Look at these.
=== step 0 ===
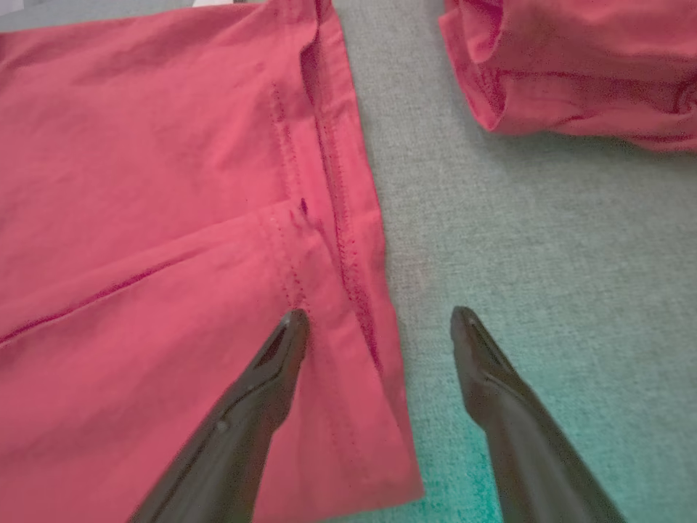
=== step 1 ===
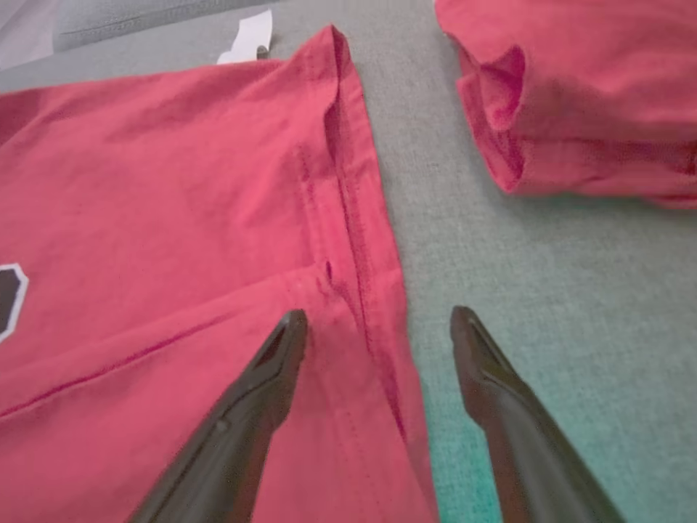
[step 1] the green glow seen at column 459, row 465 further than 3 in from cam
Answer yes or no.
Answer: yes
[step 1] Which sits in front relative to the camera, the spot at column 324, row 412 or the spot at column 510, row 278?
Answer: the spot at column 324, row 412
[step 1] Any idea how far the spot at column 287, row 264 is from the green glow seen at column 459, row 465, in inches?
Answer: 3.6 in
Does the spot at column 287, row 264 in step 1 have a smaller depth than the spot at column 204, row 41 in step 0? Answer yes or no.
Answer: yes
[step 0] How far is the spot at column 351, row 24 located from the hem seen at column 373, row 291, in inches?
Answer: 6.1 in
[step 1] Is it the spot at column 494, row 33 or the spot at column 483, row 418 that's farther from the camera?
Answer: the spot at column 494, row 33
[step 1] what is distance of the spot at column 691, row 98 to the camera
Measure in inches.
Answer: 4.7 in
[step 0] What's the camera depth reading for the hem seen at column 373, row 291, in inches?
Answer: 4.7 in
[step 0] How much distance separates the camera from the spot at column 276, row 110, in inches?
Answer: 6.3 in
